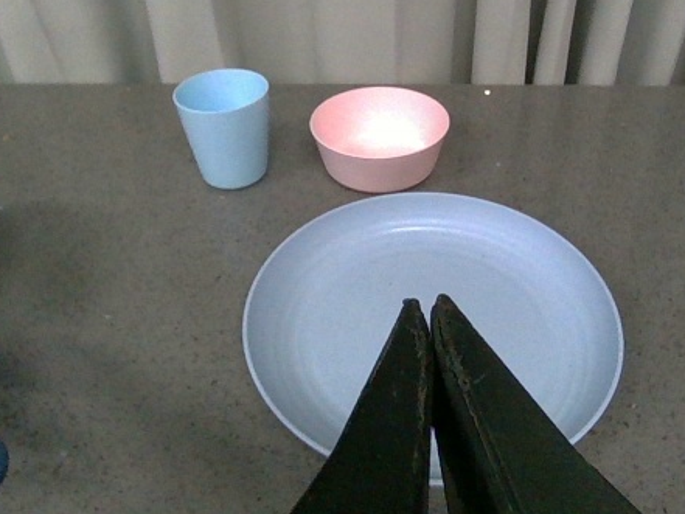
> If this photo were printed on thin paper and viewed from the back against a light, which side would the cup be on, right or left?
Right.
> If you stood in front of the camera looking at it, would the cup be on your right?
Yes.
